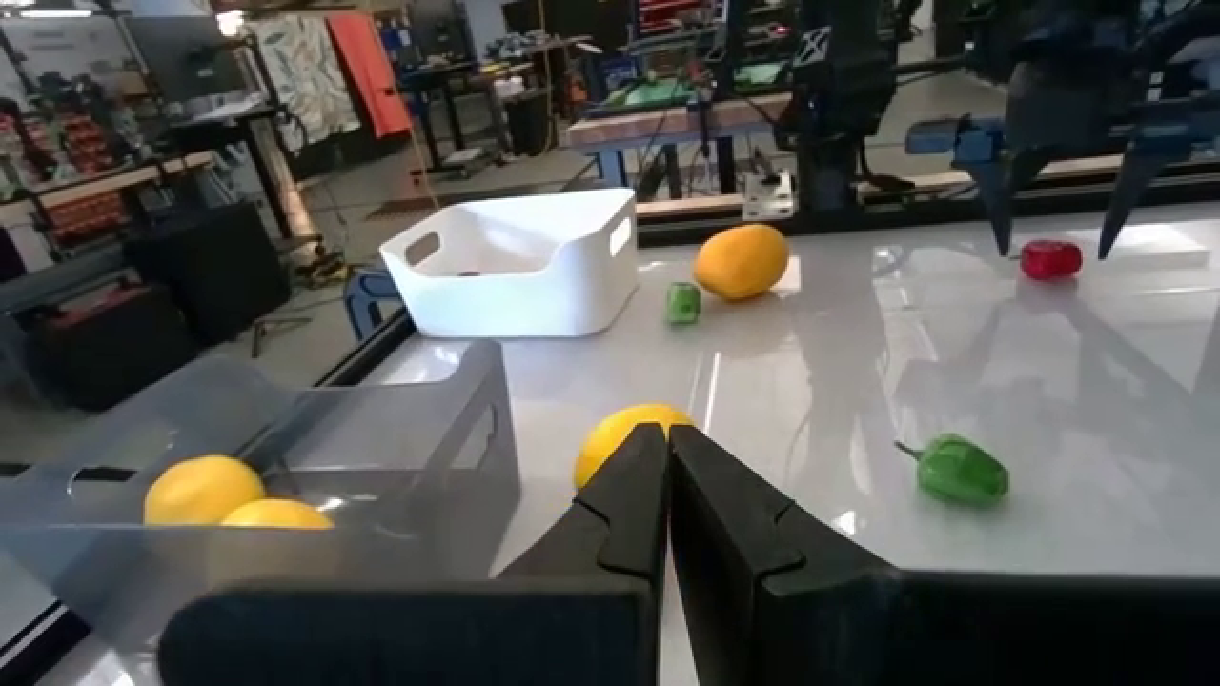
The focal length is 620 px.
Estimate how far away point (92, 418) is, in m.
2.593
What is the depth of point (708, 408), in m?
0.368
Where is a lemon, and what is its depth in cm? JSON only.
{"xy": [210, 484], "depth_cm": 29.3}
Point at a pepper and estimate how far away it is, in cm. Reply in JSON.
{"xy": [963, 475], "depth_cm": 26.1}
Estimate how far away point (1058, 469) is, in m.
0.278
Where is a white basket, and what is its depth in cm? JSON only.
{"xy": [530, 302], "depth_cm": 47.2}
